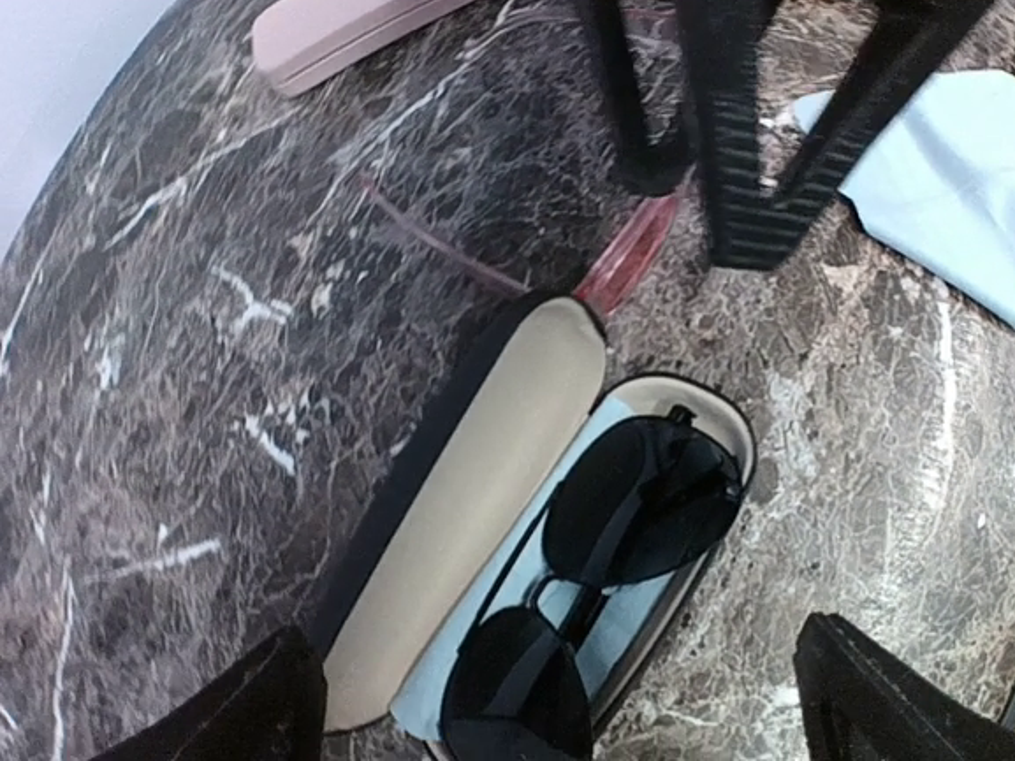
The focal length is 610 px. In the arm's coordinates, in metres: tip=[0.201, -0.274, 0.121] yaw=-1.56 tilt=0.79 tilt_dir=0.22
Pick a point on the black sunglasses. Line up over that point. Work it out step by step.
Black sunglasses: pixel (598, 563)
Where the gripper would land: (621, 611)
Gap right in the image: about -0.006 m
Gap up in the image: about 0.016 m
Image right, in the arm's axes = (cos(yaw), sin(yaw)) = (cos(-1.56), sin(-1.56)) = (0.011, -1.000)
Image up, in the arm's axes = (-sin(yaw), cos(yaw)) = (1.000, 0.011)
Move = gap right * image right + gap up * image up = -0.006 * (0.011, -1.000) + 0.016 * (1.000, 0.011) = (0.016, 0.006) m
Target = tip + move = (0.201, -0.274) + (0.016, 0.006) = (0.217, -0.268) m
Distance to move = sqrt(0.016^2 + 0.006^2) = 0.017 m
Already lined up (within 0.02 m)? 0.017 < 0.02, so yes
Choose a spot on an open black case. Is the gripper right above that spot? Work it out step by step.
Open black case: pixel (720, 417)
Where the gripper would land: (621, 611)
Gap right in the image: about 0.035 m
Gap up in the image: about 0.061 m
Image right, in the arm's axes = (cos(yaw), sin(yaw)) = (cos(-1.56), sin(-1.56)) = (0.011, -1.000)
Image up, in the arm's axes = (-sin(yaw), cos(yaw)) = (1.000, 0.011)
Move = gap right * image right + gap up * image up = 0.035 * (0.011, -1.000) + 0.061 * (1.000, 0.011) = (0.061, -0.034) m
Target = tip + move = (0.201, -0.274) + (0.061, -0.034) = (0.262, -0.308) m
Distance to move = sqrt(0.061^2 + (-0.034)^2) = 0.070 m
Lined up (within 0.02 m)? 0.070 >= 0.02, so no
